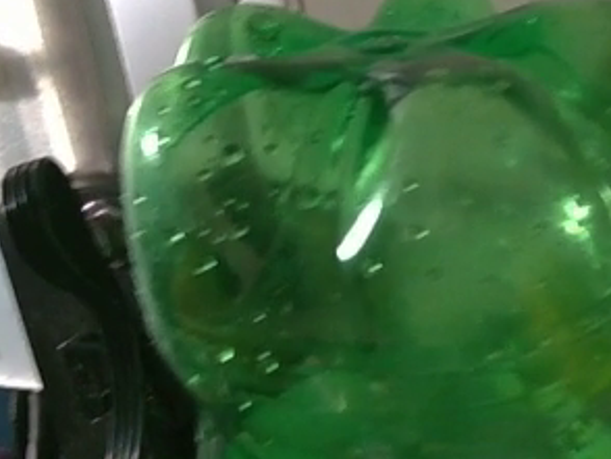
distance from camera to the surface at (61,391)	18.8 cm
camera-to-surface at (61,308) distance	18.0 cm
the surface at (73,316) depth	17.8 cm
